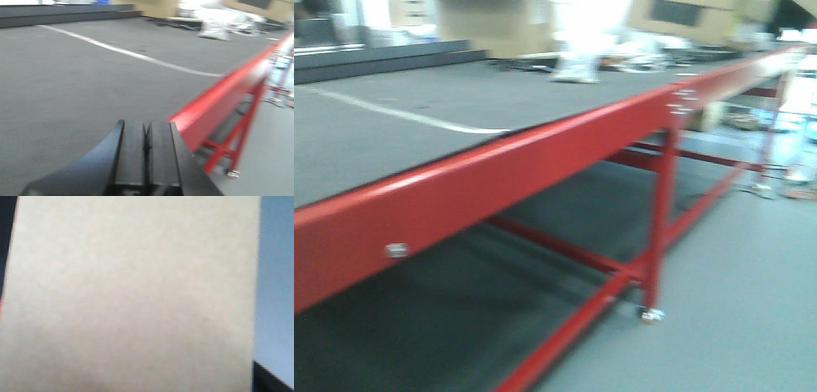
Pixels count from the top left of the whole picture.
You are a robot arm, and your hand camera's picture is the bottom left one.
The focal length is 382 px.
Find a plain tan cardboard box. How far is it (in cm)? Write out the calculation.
Pixel: (131, 283)
Edge pixels: (5, 285), (255, 297)
Size in pixels = sqrt((255 - 5)**2 + (297 - 285)**2) = 250 px
Physical size ~ 5.6 cm
Distance = focal length * physical size / size in pixels = 382 * 5.6 / 250 = 8.6 cm
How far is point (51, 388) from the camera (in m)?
0.081
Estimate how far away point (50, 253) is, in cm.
8.7
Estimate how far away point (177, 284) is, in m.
0.084
